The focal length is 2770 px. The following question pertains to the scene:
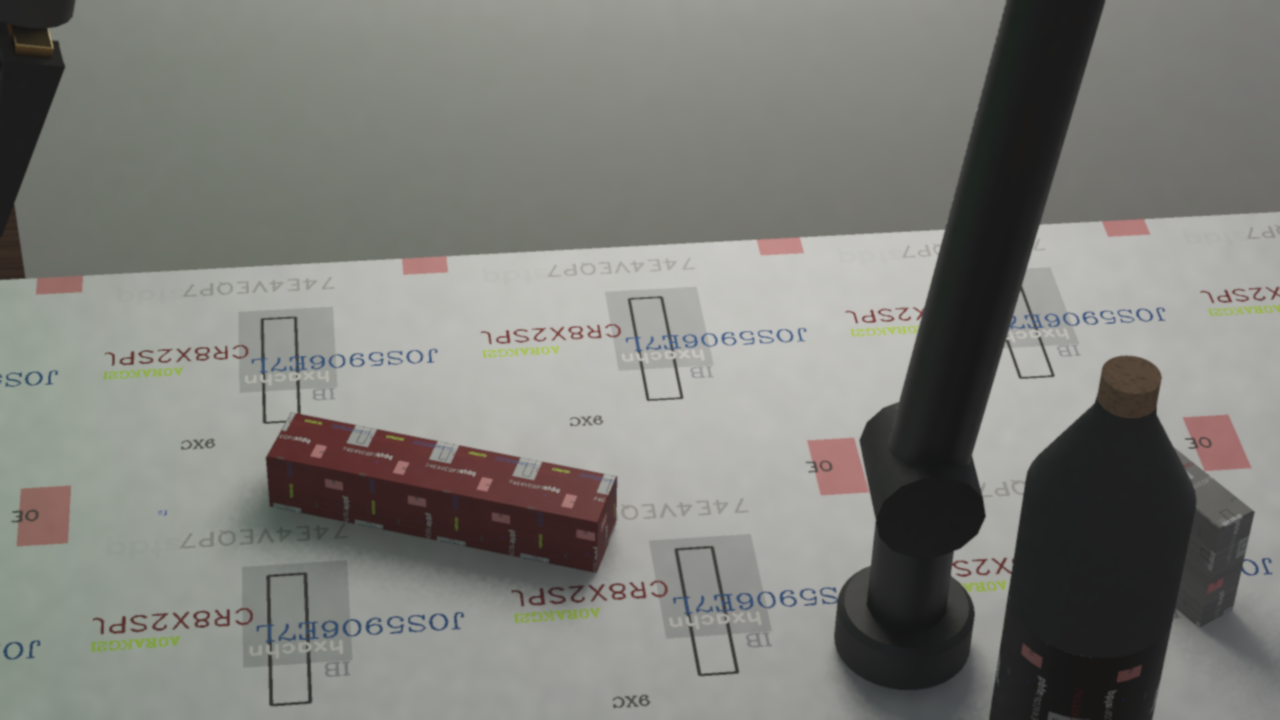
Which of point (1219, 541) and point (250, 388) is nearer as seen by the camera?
point (1219, 541)

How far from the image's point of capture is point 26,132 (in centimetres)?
132.8

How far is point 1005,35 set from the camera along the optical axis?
1.38 metres

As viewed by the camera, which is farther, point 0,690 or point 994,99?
point 0,690

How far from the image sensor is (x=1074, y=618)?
1.43m

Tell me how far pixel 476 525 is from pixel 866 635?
255 mm

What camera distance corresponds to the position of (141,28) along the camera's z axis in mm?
2114

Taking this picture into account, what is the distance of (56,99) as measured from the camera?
214.5cm

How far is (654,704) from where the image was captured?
162.1 centimetres

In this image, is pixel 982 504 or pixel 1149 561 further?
pixel 982 504

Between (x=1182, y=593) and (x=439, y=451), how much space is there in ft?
1.52

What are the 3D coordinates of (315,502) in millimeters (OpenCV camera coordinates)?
(-203, 89, 1730)

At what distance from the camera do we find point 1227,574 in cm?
166.4

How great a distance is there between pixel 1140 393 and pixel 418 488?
511 millimetres

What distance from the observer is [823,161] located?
7.453 ft

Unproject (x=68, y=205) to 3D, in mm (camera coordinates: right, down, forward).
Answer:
(-456, -123, 2210)

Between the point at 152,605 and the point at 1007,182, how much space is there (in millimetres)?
597

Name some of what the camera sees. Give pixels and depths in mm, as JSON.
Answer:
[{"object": "bottle", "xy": [1097, 561], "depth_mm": 1401}]
